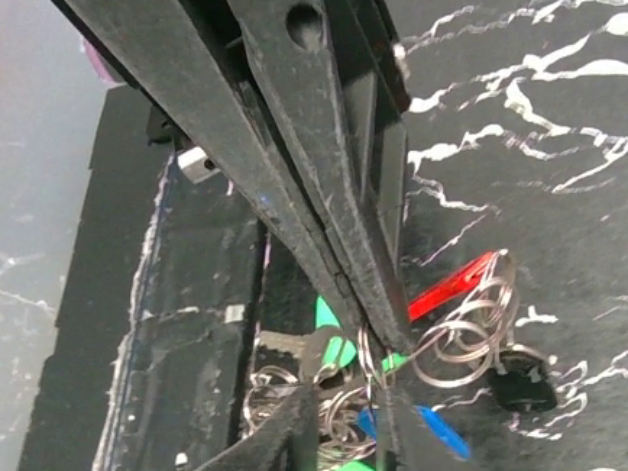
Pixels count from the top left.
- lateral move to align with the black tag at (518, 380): right 6.4 centimeters
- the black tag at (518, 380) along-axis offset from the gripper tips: 5.9 centimeters
